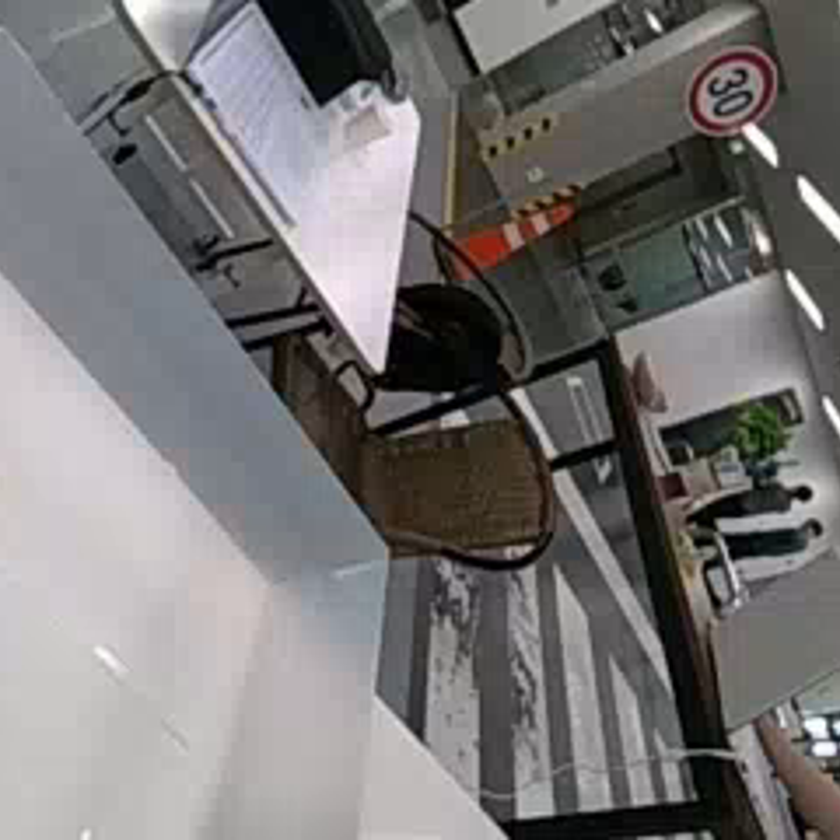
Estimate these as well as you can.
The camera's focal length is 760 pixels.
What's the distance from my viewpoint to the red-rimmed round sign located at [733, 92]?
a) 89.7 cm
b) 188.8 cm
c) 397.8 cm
c) 397.8 cm
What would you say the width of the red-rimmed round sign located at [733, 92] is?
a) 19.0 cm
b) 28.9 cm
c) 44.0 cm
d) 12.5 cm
c) 44.0 cm
